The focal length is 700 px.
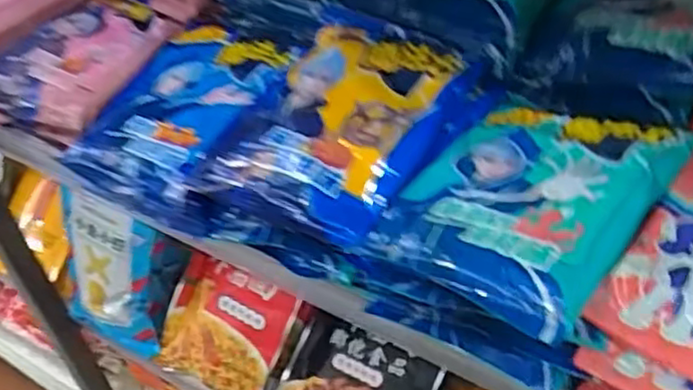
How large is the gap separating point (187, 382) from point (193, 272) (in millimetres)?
130

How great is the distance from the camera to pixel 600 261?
32.4cm

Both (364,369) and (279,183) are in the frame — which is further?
(364,369)

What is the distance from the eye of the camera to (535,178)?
1.235ft

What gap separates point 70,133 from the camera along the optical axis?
0.515 meters

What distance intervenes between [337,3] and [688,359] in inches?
13.21

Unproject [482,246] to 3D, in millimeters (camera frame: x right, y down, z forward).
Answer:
(68, 25, 347)

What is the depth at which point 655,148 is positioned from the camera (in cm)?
36.9

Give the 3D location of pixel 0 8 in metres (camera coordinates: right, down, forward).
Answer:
(-0.300, -0.162, 0.610)

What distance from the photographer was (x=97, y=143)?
1.675 ft

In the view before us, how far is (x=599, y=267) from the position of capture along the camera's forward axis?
322mm

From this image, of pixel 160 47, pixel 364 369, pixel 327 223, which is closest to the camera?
pixel 327 223

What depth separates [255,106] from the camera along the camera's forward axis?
19.00 inches

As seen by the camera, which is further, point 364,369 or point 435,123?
point 364,369

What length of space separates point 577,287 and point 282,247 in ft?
0.627

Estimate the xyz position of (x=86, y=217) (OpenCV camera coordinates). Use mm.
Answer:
(-277, 24, 747)

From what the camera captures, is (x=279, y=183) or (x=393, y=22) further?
(x=393, y=22)

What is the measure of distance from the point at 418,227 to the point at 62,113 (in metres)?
0.298

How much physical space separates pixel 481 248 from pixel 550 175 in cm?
6.4

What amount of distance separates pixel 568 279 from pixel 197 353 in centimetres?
53.0

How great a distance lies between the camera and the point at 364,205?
408 millimetres

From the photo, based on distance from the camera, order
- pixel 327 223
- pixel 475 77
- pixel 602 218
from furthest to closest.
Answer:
1. pixel 475 77
2. pixel 327 223
3. pixel 602 218

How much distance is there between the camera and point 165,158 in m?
0.478
